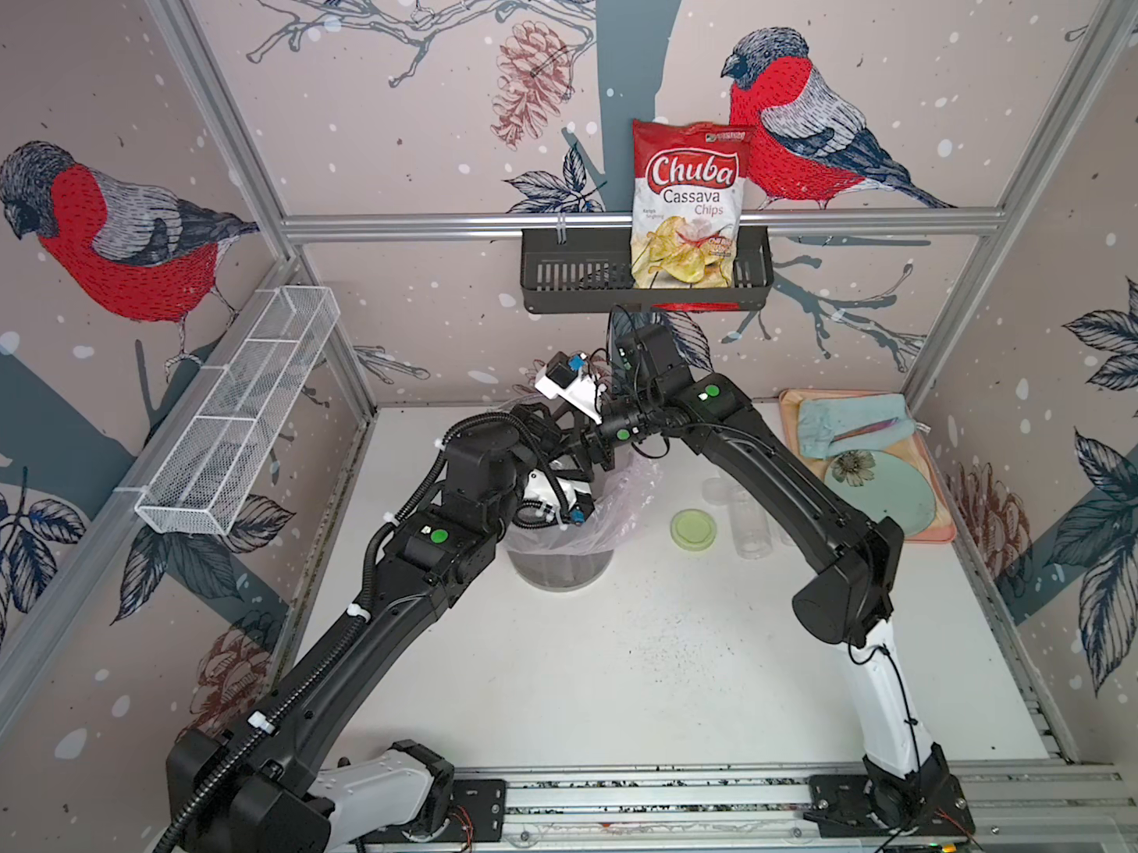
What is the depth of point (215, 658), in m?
0.805
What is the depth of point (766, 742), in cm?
81.6
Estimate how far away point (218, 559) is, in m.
0.827
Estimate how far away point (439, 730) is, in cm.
82.2
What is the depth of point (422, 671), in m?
0.870
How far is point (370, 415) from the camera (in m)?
1.270
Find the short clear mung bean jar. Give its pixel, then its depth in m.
(752, 523), 1.012 m
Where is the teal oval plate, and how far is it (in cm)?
(883, 483), 108.6 cm
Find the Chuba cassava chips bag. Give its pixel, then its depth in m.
(689, 181), 0.857 m
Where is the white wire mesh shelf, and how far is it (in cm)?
(222, 441), 76.2 cm
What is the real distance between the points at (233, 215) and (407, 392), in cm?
47.3
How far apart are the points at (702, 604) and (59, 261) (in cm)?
93.5
